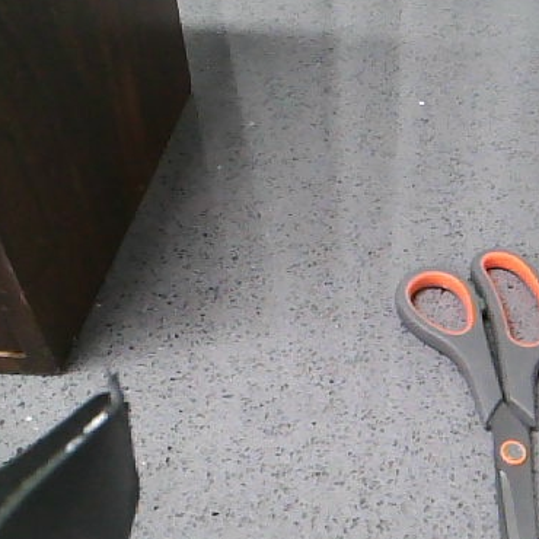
(1) Estimate the left/right move needed to align the gripper with the scissors at (500, 366). [centimetres] No need to be exact. Say it as you would aloud.
Solution: right by six centimetres
(2) How far in the gripper's pointing direction does the scissors at (500, 366) lie beyond the fingertips, in centimetres? No need to be exact. Say it as you would aloud.
Solution: eighteen centimetres
